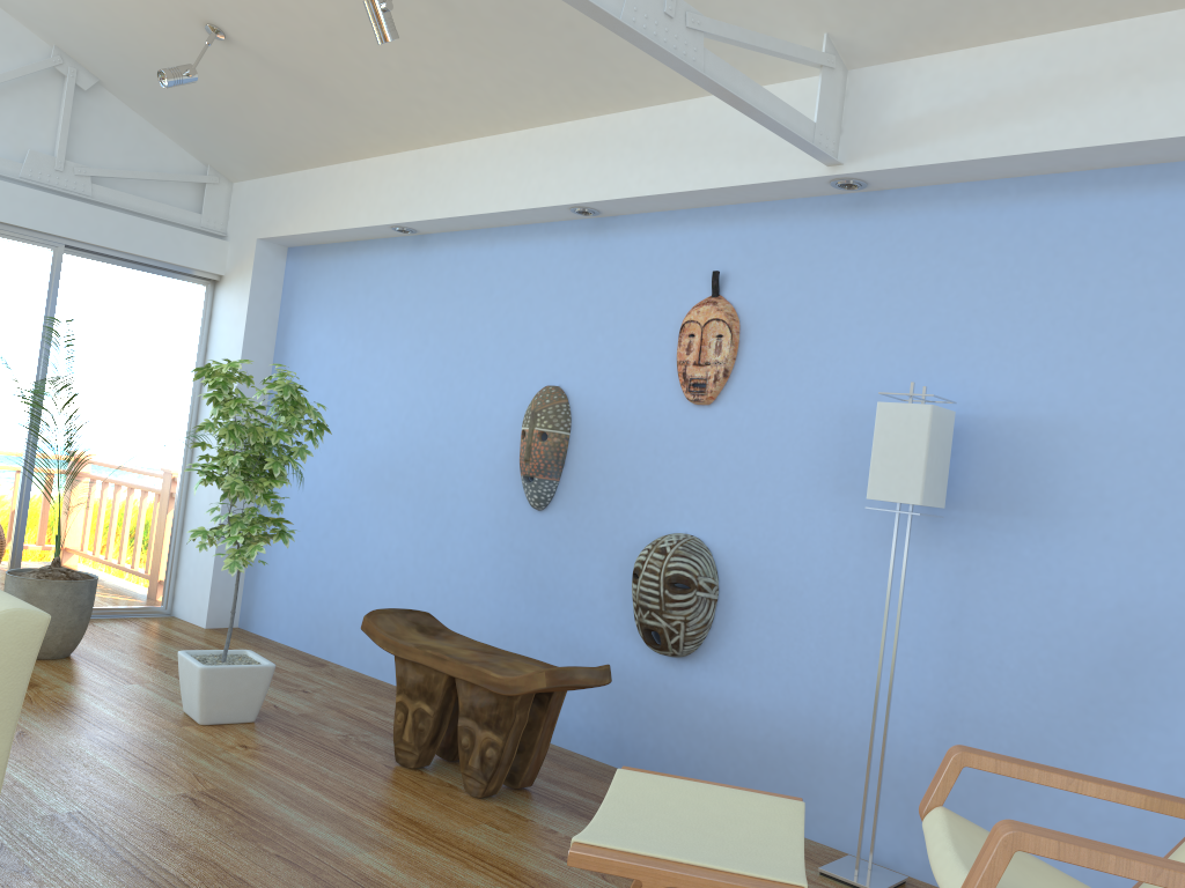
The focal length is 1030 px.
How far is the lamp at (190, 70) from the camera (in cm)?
453.2
